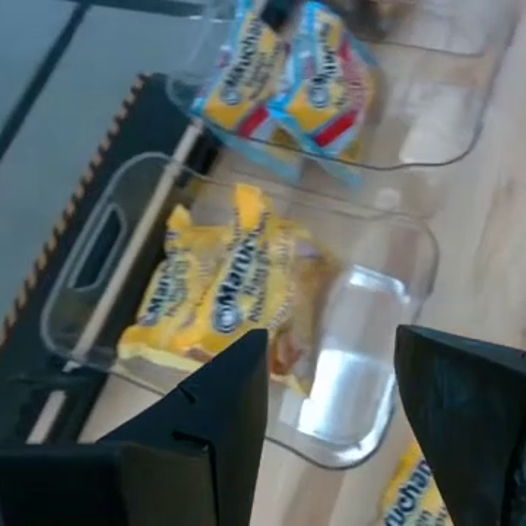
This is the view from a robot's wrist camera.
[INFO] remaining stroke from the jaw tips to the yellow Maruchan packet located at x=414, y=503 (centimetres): 15.1
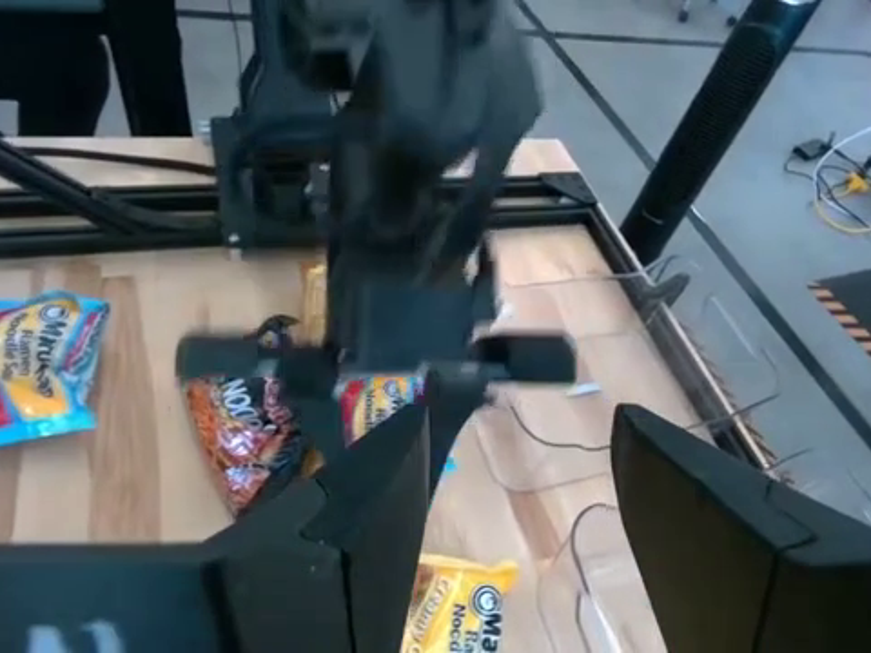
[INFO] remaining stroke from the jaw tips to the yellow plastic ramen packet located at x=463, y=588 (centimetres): 22.9
